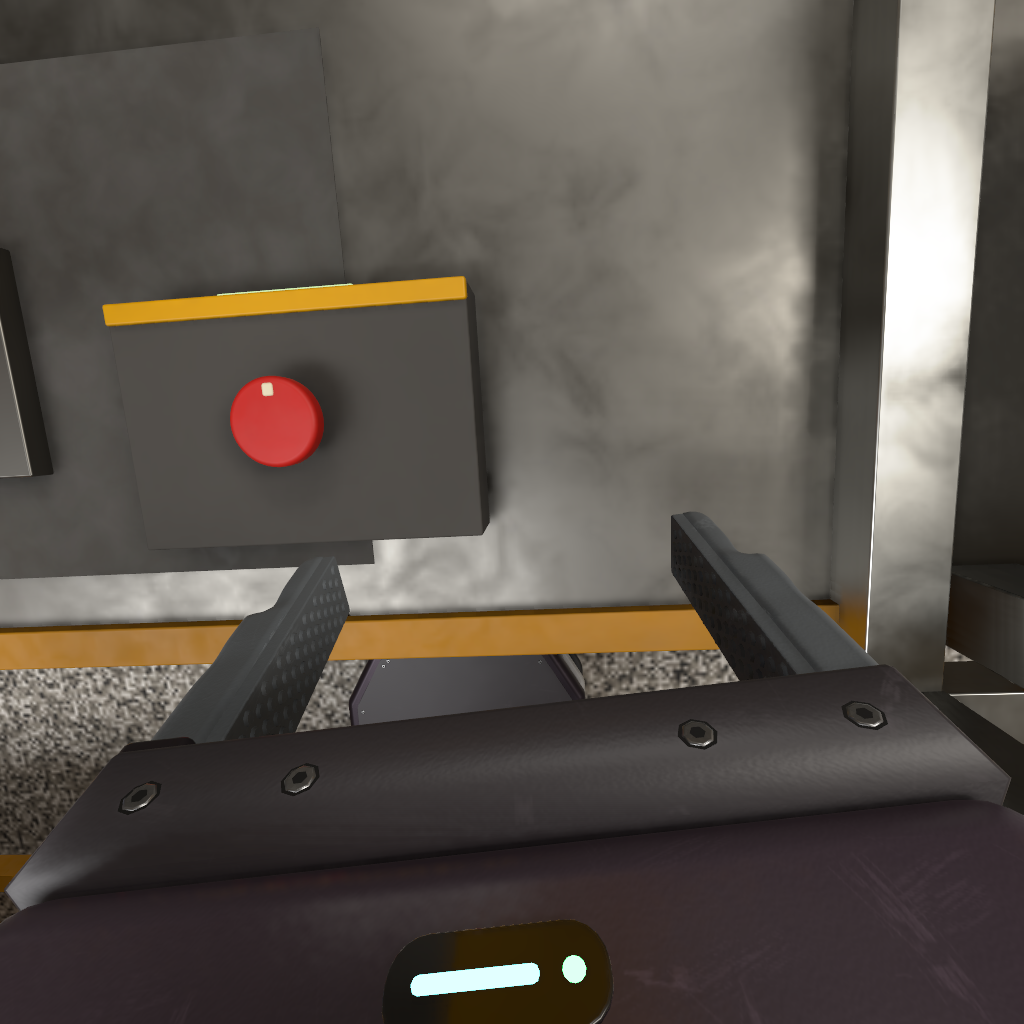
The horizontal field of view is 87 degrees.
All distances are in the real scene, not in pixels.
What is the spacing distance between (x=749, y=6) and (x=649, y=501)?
13.77 inches

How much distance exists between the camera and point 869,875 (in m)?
0.049

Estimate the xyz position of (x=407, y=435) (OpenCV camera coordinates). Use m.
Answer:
(-0.075, -0.055, 0.381)

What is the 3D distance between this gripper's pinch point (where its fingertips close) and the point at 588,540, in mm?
281

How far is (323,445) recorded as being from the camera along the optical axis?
38.6 cm

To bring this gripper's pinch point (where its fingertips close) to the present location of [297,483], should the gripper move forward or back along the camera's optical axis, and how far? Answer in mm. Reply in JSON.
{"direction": "forward", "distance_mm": 229}

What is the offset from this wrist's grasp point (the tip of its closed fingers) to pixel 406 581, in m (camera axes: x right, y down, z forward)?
(-0.088, 0.043, 0.289)

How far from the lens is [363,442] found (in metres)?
0.384

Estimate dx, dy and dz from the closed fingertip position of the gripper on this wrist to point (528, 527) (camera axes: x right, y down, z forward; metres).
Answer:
(0.015, -0.003, 0.274)

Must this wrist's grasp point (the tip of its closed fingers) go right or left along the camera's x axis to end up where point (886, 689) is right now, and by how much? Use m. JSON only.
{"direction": "right", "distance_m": 0.051}

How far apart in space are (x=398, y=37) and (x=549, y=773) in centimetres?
49.9

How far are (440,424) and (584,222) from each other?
0.613ft

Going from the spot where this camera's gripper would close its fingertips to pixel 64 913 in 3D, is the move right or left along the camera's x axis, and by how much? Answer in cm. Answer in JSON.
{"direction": "left", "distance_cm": 4.4}

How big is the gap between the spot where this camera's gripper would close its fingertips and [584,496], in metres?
0.275

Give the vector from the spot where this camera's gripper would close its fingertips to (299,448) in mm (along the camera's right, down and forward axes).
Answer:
(-139, -58, 188)

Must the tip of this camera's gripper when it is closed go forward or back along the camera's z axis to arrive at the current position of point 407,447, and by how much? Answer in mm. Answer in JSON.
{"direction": "forward", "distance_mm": 219}

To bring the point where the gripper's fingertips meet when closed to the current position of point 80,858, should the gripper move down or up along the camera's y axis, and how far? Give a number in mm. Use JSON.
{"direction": "down", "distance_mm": 24}

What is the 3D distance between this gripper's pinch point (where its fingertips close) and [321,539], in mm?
274

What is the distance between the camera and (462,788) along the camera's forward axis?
63 mm

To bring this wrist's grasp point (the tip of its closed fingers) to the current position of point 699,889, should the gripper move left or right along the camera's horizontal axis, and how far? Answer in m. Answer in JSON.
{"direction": "right", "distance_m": 0.019}
